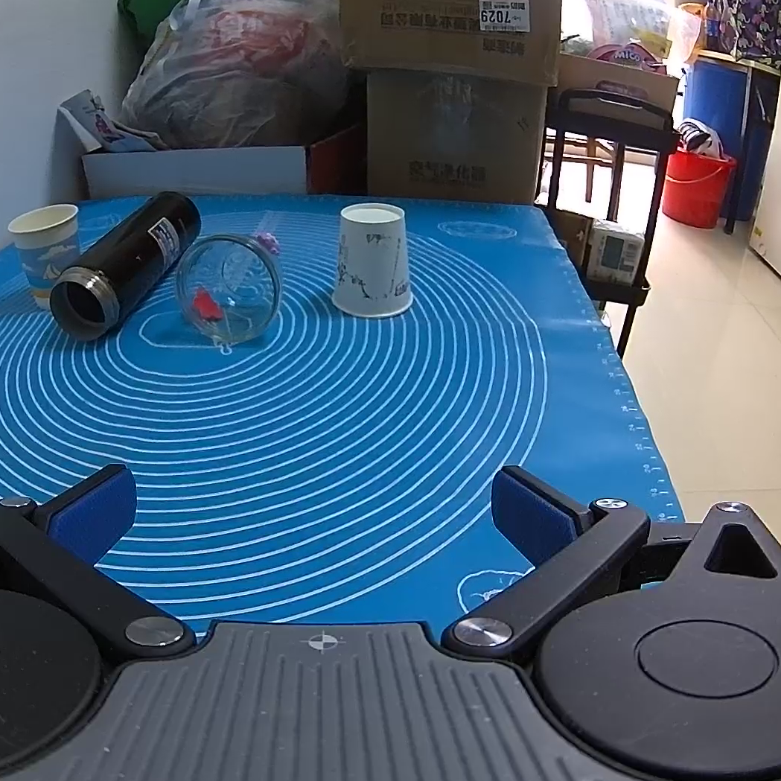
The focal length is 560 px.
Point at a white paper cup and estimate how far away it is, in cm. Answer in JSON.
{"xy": [374, 259], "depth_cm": 43.3}
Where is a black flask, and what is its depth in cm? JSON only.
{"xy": [128, 270], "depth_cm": 44.4}
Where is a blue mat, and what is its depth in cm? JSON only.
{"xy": [251, 415], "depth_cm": 35.8}
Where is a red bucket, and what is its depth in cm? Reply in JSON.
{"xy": [697, 185], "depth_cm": 182.9}
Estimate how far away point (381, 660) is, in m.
0.053
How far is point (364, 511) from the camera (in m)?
0.287
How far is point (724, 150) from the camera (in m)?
1.826
